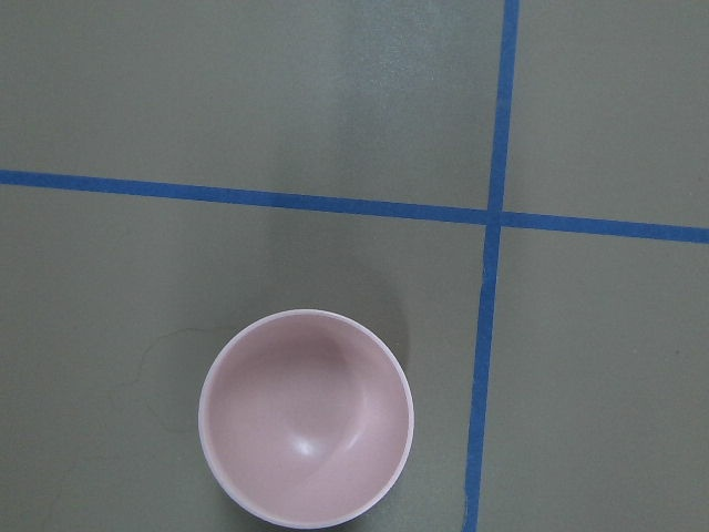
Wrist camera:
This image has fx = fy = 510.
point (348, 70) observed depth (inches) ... 14.1
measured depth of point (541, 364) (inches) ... 13.6
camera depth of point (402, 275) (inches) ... 13.9
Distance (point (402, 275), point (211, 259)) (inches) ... 5.3
